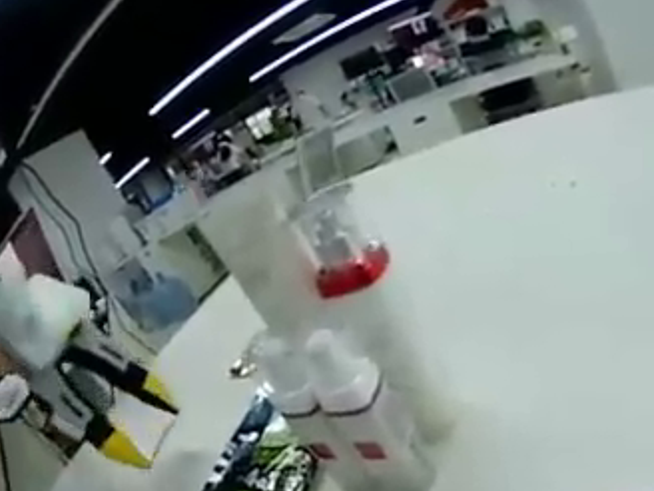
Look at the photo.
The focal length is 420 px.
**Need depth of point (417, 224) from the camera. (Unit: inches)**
24.0 in

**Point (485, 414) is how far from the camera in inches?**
9.4 in

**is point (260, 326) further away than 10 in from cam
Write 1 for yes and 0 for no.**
1

